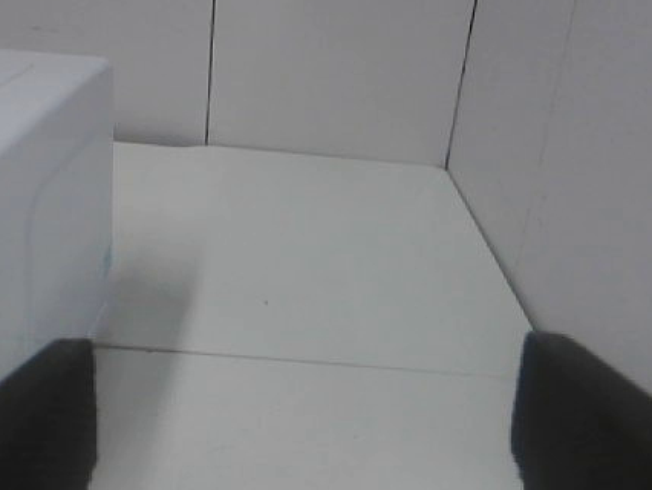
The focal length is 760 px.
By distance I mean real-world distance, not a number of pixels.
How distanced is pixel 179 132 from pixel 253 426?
621 millimetres

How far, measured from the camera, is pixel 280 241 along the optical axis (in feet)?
2.91

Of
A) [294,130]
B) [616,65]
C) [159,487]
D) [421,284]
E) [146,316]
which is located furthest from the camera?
[294,130]

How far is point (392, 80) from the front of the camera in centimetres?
108.8

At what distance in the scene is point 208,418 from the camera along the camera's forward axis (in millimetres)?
595

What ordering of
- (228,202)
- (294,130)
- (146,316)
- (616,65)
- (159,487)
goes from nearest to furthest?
(159,487) → (616,65) → (146,316) → (228,202) → (294,130)

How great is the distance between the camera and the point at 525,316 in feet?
2.62

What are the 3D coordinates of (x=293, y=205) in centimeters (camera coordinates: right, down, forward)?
(-4.3, -5.1, 98.6)

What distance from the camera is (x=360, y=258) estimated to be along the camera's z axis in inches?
34.30

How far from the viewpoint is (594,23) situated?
2.223 feet

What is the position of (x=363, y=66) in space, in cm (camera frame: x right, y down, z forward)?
(5.4, -25.4, 107.7)

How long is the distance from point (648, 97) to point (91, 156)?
1.390ft

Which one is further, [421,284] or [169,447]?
[421,284]

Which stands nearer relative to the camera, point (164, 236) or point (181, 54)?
point (164, 236)

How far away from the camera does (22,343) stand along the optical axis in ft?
1.50

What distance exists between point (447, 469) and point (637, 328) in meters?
0.17

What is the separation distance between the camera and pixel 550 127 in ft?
2.50

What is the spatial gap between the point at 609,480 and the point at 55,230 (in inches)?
18.26

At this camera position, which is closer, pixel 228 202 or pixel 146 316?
pixel 146 316

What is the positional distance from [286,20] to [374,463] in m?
0.67

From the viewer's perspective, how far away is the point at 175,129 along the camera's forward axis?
43.65 inches

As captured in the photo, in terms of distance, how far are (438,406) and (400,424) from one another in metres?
0.04

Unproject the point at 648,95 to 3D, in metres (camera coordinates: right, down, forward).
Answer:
(0.243, -0.113, 0.582)
